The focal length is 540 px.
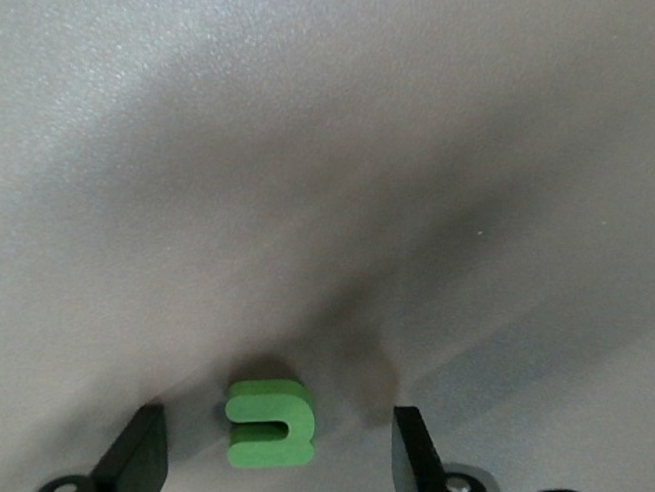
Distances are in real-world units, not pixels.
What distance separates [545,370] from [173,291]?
110mm

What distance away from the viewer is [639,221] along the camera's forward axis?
0.151m

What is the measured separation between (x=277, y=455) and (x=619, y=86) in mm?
135

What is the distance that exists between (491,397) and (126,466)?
10.3cm

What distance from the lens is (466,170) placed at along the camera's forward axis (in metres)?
0.141

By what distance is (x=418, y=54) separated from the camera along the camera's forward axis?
13.2 centimetres

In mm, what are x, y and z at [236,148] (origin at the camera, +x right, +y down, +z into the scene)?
(-23, -25, 133)

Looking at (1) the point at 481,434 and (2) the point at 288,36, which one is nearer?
(2) the point at 288,36

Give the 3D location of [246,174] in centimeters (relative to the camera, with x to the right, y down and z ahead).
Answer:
(-2.1, -1.8, 13.5)

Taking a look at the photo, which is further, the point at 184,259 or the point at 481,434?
the point at 481,434

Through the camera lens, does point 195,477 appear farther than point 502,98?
Yes

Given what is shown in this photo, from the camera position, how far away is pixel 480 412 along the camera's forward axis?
0.163 metres

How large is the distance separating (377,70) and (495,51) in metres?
0.031

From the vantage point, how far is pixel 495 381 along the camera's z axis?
0.160 m

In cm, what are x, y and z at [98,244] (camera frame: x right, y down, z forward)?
(-5.9, 0.0, 13.5)

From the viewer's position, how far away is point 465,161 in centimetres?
14.1

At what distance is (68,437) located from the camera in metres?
0.149

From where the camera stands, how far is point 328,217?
141mm

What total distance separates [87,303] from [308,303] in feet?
0.192

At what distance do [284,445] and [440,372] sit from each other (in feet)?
0.161

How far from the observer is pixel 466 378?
0.521 ft
